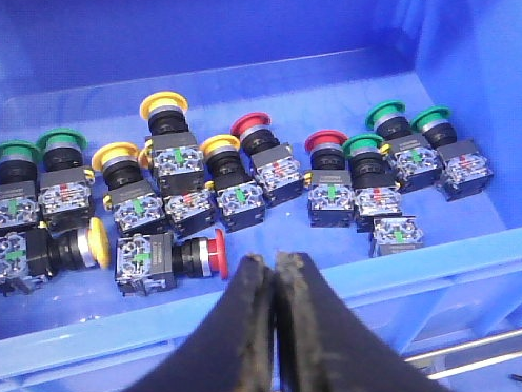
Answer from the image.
Distance from the jaw tips to the blue crate at (57, 34) along the approach axis?
a. 8.0 inches
b. 13.9 inches
=> b
What move in the plane normal to the approach direction makes the tool tip face the blue crate at (57, 34) head-on?
a. right by 6.8 inches / down by 1.1 inches
b. right by 6.8 inches / up by 1.1 inches
c. left by 6.8 inches / down by 1.1 inches
d. left by 6.8 inches / up by 1.1 inches
=> d
